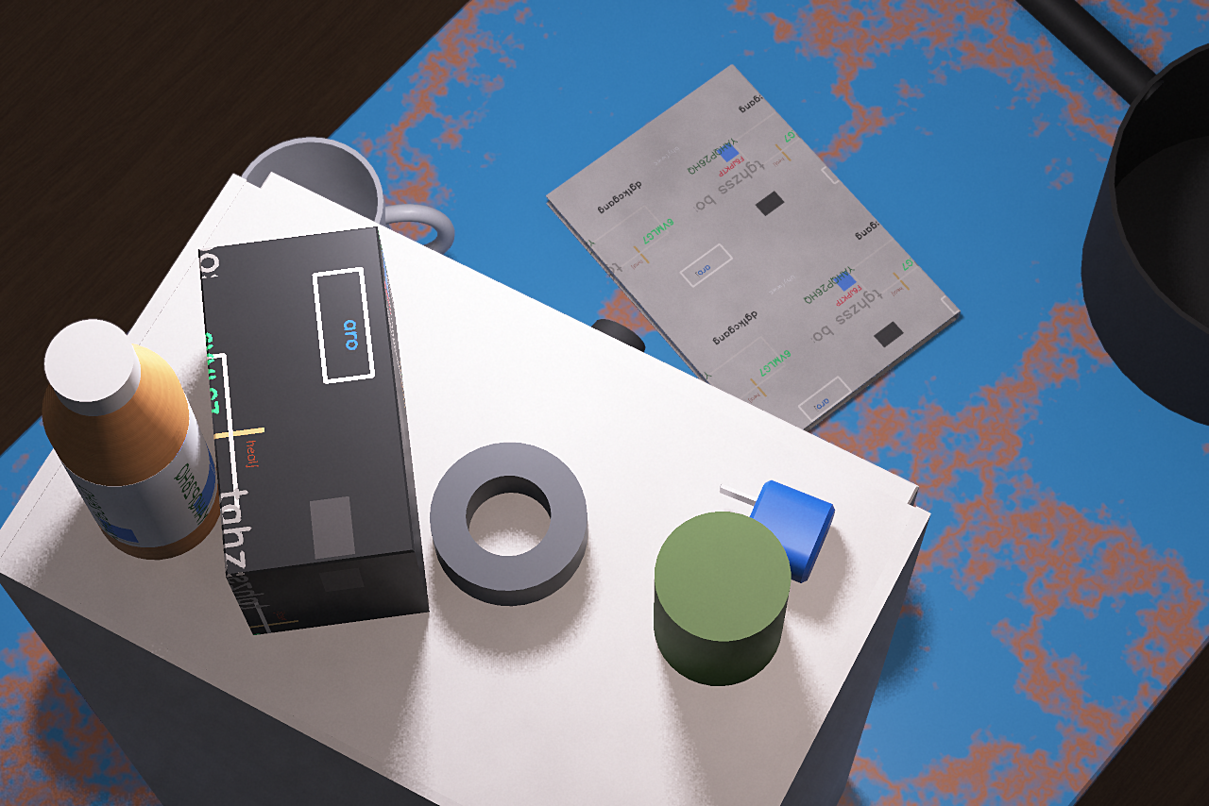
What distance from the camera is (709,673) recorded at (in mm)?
952

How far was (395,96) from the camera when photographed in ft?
5.149

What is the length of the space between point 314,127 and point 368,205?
91.4 centimetres

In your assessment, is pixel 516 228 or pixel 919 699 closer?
pixel 919 699

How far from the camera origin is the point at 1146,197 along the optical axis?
5.032 feet

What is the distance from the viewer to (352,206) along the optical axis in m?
1.519

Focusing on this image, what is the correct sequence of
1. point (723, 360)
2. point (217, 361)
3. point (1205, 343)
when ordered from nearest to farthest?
point (217, 361) → point (1205, 343) → point (723, 360)

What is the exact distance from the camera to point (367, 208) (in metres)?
1.506

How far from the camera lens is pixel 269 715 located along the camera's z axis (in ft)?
3.170

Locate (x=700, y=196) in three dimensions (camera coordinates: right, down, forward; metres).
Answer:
(0.056, -0.121, 1.530)

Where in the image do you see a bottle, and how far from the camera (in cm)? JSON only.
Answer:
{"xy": [129, 441], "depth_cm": 89.3}

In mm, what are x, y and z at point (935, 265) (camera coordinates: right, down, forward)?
(194, -80, 1523)

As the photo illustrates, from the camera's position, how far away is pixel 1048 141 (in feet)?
5.095

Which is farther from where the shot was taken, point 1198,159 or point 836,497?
point 1198,159

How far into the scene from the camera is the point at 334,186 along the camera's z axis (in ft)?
4.925

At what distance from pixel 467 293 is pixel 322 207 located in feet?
0.242

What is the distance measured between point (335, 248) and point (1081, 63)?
74.2 centimetres

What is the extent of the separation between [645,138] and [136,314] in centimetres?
90.2

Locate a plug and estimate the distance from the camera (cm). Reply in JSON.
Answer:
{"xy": [791, 522], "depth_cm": 97.1}
